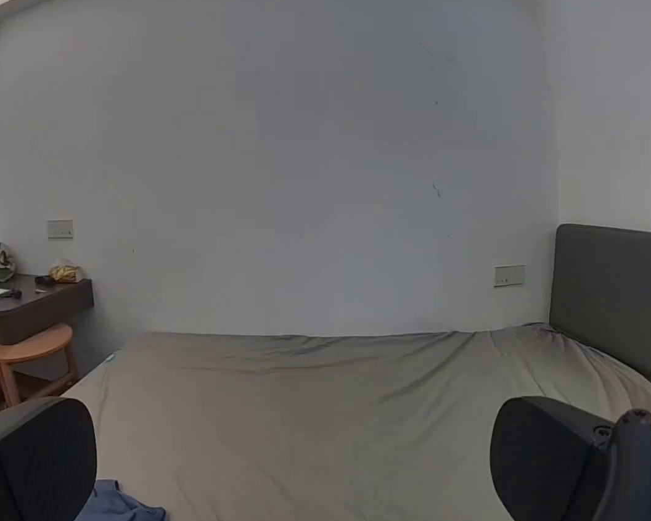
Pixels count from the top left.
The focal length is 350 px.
Question: distance from camera to the surface at [523, 174]? Answer in a sentence.
Answer: From where the picture was taken, the surface at [523, 174] is about 4.8 ft away.

Question: From the camera, how far is the surface at [111, 271]? Answer in a sentence.
Answer: Measured from the camera, the surface at [111, 271] is 4.7 ft away.

Question: Compute the depth of the surface at [115, 4] in camera coordinates. Answer in a sentence.
Answer: The surface at [115, 4] appears at a camera distance of 4.0 ft.

Question: Let me check the distance from the surface at [523, 174] to the surface at [111, 271]. Answer in a sentence.
Answer: The vector from the surface at [523, 174] to the surface at [111, 271] has a length of 6.6 ft.

